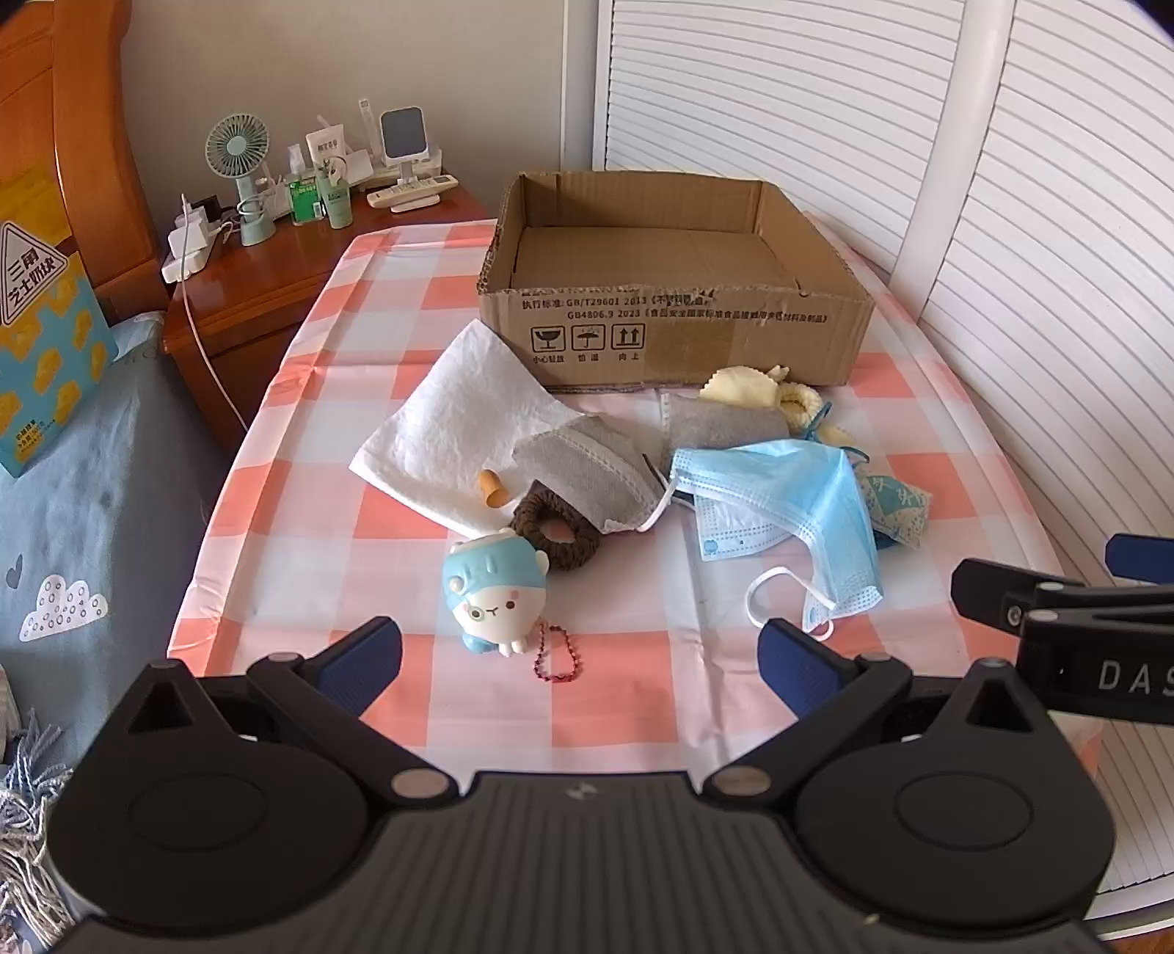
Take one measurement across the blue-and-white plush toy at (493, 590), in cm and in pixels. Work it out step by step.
True size ≈ 4.4 cm
Edge pixels: (443, 587), (546, 595)
Apparent size = √((546 - 443)² + (595 - 587)²) = 103 px
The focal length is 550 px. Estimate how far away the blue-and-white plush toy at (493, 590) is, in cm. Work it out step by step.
Distance from the camera = focal length × true size / apparent size = 550 × 4.4 / 103 = 23.5 cm
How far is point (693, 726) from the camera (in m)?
0.22
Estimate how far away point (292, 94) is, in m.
0.65
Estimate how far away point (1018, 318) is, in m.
0.37
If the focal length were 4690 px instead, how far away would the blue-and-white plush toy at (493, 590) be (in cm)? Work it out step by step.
Distance from the camera = focal length × true size / apparent size = 4690 × 4.4 / 103 = 200.3 cm
